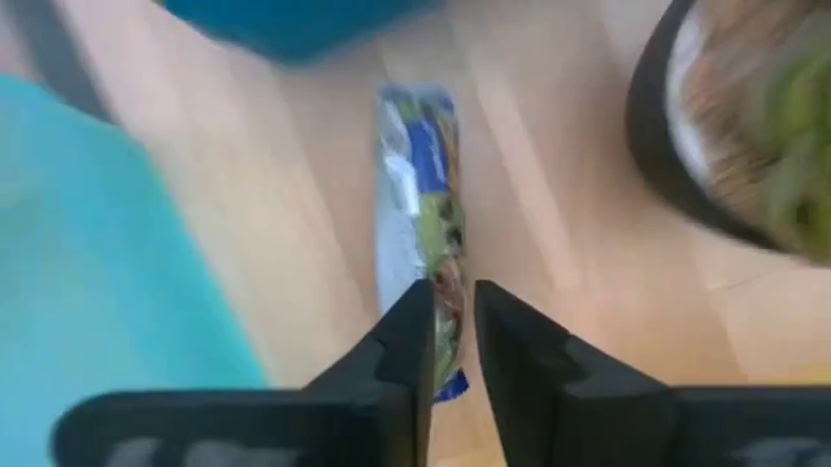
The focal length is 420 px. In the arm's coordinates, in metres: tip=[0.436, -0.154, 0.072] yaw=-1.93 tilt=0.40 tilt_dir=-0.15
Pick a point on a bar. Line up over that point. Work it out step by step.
Bar: at (418, 234)
Going straight down, the gripper lands at: (456, 288)
Error right in the image: about -0.014 m
Error up in the image: about 0.019 m
Image right, in the arm's axes = (cos(yaw), sin(yaw)) = (cos(-1.93), sin(-1.93)) = (-0.352, -0.936)
Image up, in the arm's axes = (-sin(yaw), cos(yaw)) = (0.936, -0.352)
Move = error right * image right + error up * image up = -0.014 * (-0.352, -0.936) + 0.019 * (0.936, -0.352) = (0.023, 0.006) m
Target = tip + move = (0.436, -0.154) + (0.023, 0.006) = (0.459, -0.148) m
Length of the move = sqrt(0.023^2 + 0.006^2) = 0.024 m
Lined up before the move (within 0.02 m)? 0.024 >= 0.02, so no
